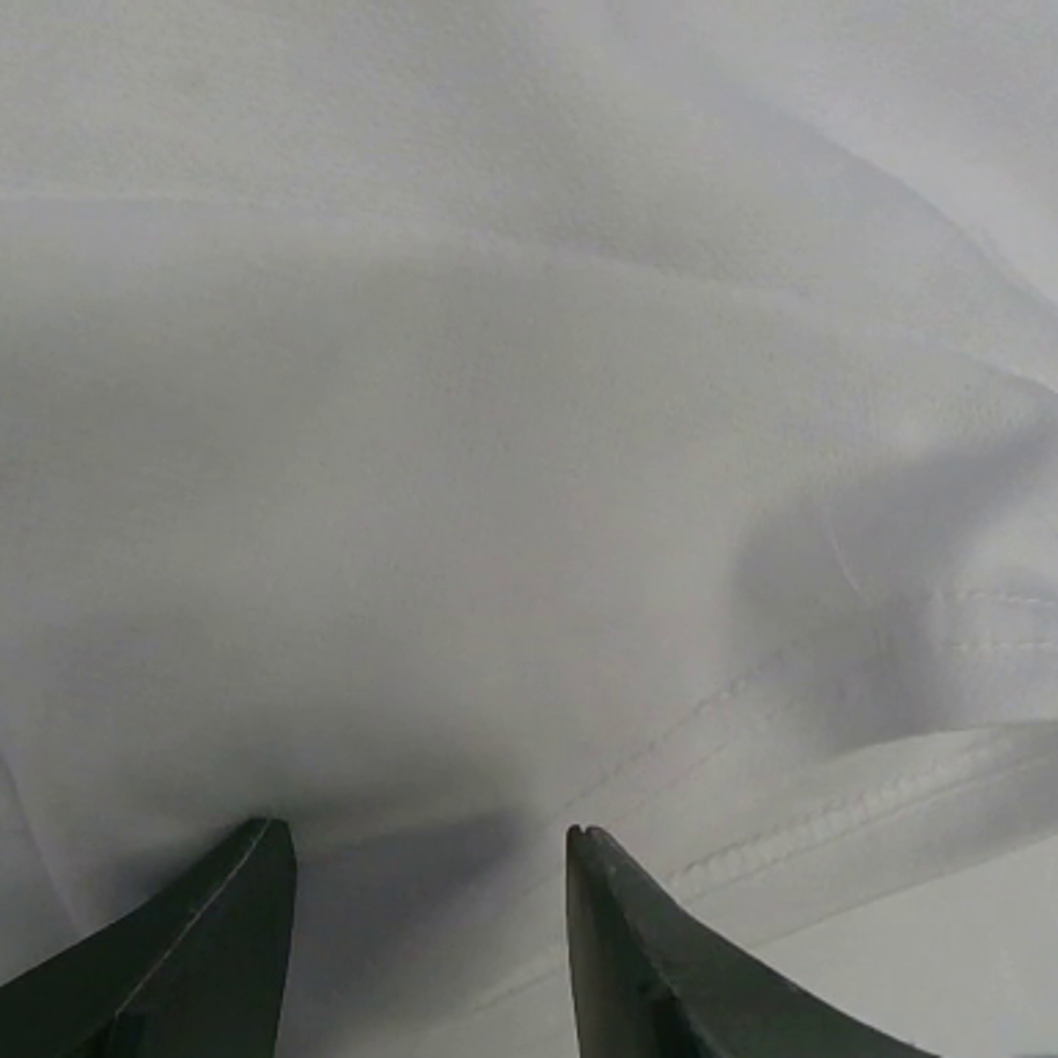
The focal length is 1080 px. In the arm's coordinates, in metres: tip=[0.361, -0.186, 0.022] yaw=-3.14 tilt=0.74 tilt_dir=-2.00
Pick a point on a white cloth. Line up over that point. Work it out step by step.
White cloth: pixel (432, 432)
Spot straight below the gripper: (399, 818)
Error right in the image ≈ 0.003 m
Error up in the image ≈ 0.056 m
Image right, in the arm's axes = (cos(yaw), sin(yaw)) = (cos(-3.14), sin(-3.14)) = (-1.000, -0.002)
Image up, in the arm's axes = (-sin(yaw), cos(yaw)) = (0.002, -1.000)
Move = error right × image right + error up × image up = 0.003 × (-1.000, -0.002) + 0.056 × (0.002, -1.000) = (-0.003, -0.056) m
Target = tip + move = (0.361, -0.186) + (-0.003, -0.056) = (0.358, -0.242) m
Length of the move = √((-0.003)² + (-0.056)²) = 0.056 m
Already lined up (within 0.02 m)? 0.056 ≥ 0.02, so no
